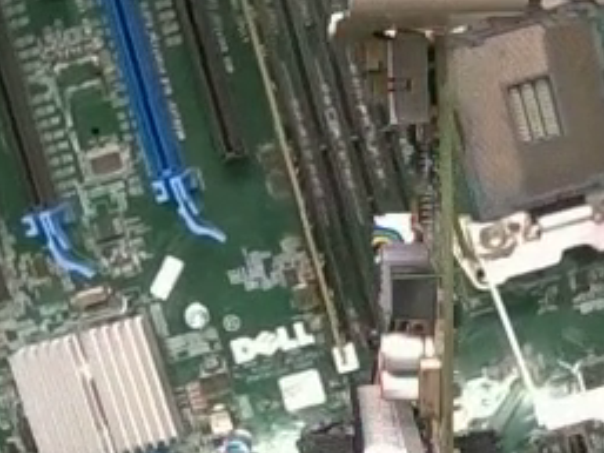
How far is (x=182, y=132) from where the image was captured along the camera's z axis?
0.953ft

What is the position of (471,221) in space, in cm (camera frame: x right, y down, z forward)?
(5.4, -0.2, 29.1)

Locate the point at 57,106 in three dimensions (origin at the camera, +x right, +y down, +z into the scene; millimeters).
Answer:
(-76, -38, 291)

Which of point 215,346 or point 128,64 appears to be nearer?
point 128,64

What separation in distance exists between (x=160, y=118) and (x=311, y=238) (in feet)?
0.193

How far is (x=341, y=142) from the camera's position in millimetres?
289

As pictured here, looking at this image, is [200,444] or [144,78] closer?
[144,78]

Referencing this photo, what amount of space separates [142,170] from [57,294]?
0.158 feet

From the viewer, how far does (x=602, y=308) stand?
11.69 inches

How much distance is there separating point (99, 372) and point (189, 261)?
44 mm

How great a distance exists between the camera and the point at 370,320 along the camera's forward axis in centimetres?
29.3

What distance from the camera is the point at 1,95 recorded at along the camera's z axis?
283mm

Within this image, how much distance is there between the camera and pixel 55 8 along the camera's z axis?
0.940 ft

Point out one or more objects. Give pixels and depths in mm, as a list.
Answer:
- board [139,151]: 292 mm
- gpu [391,440]: 146 mm

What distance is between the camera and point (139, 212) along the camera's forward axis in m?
0.295

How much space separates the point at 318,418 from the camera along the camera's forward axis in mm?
303
